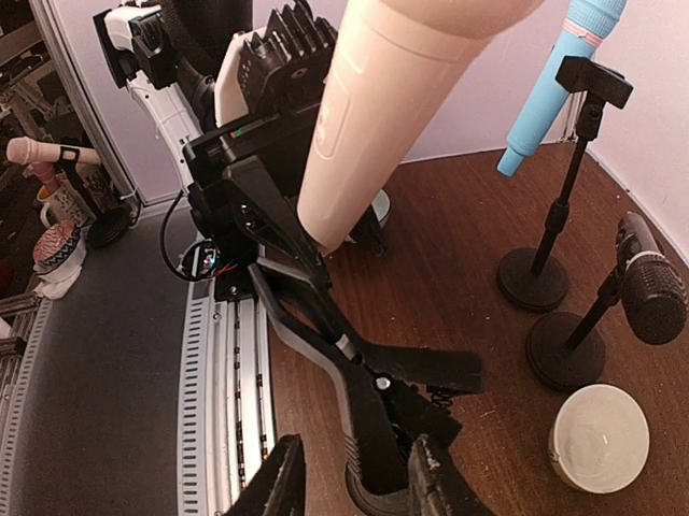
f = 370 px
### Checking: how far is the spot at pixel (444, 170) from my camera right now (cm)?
Estimated at 67.0 centimeters.

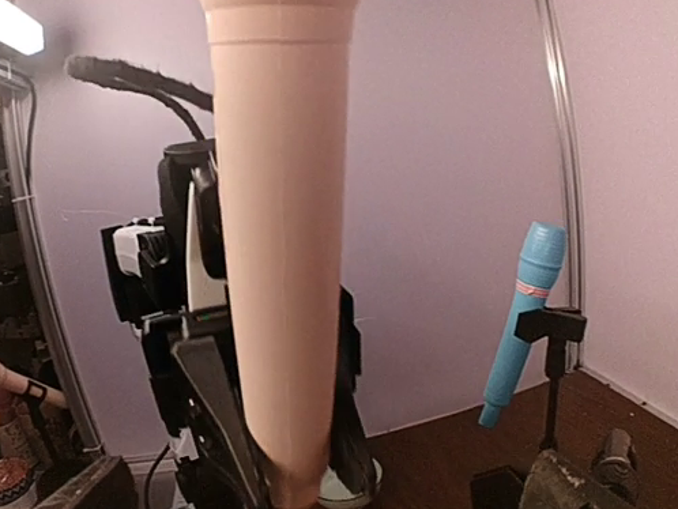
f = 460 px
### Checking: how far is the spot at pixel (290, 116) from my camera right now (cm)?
Estimated at 9.4 centimeters.

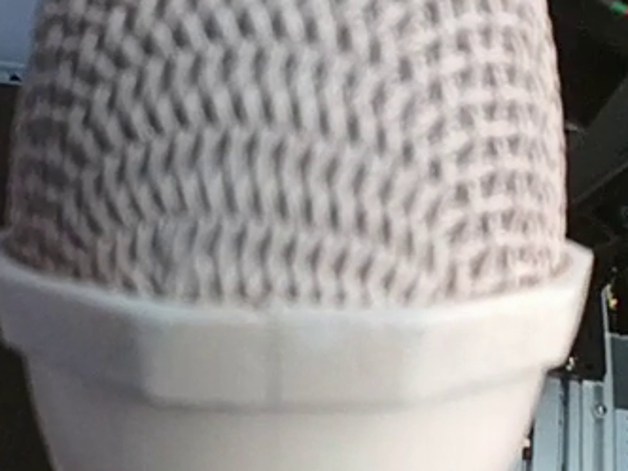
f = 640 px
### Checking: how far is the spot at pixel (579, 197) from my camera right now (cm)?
Estimated at 14.8 centimeters.

